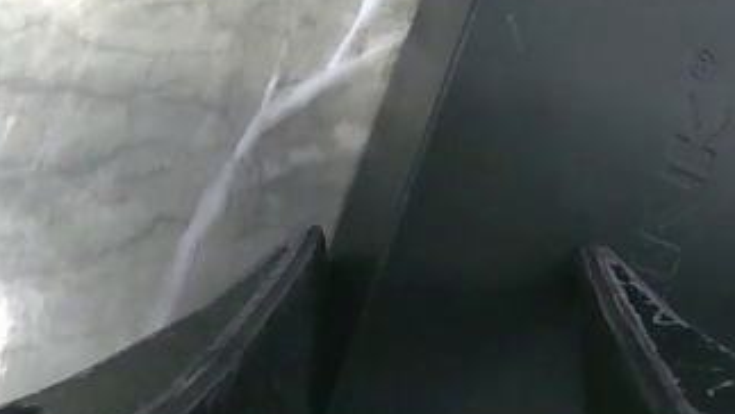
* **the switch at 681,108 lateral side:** right
